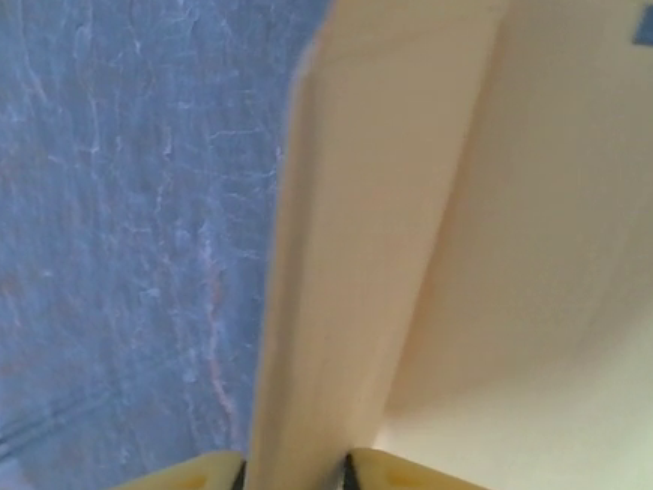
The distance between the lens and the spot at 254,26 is 0.199 meters.
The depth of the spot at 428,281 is 0.155 meters.
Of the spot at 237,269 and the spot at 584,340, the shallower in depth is the spot at 584,340.
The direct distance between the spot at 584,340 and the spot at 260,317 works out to 0.136 meters.
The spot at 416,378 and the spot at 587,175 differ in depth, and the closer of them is the spot at 587,175.
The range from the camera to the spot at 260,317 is 0.248 meters.
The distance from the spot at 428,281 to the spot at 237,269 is 0.113 meters.
